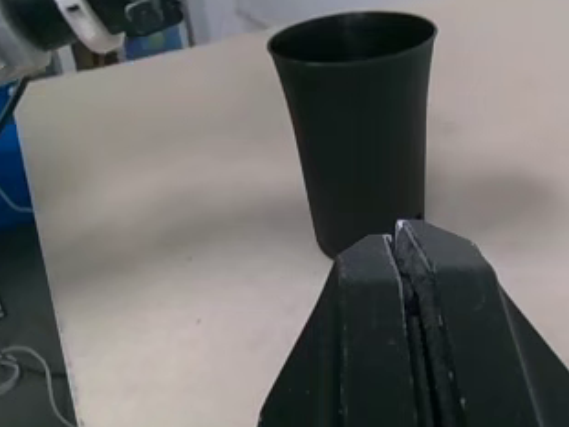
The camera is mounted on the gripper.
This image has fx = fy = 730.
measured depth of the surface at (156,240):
17.0 in
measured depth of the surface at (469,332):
2.7 in
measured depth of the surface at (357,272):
3.1 in
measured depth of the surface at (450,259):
3.1 in
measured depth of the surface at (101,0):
12.9 in
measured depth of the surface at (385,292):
2.9 in
